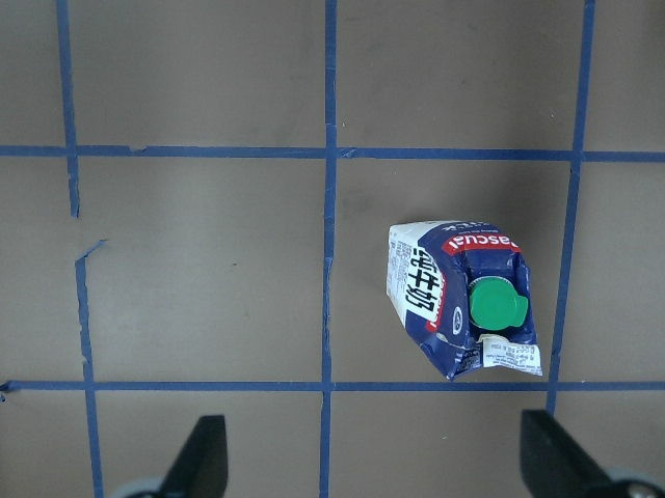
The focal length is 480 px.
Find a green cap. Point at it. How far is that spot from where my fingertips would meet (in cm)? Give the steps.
Where the fingertips would meet: pixel (370, 422), depth ≈ 16.0 cm
Green cap: pixel (497, 306), depth ≈ 29.0 cm
Forward = object depth − fingertip depth = 29.0 − 16.0 = 13.0 cm
Right of the fingertips ≈ 8.6 cm
Down from the fingertips ≈ -2.3 cm
Total distance = √(forward² + right² + down²) = √(13.0² + 8.6² + (-2.3)²) = 15.8 cm
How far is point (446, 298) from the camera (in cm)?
32.8
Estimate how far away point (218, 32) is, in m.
0.438
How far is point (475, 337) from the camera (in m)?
0.300
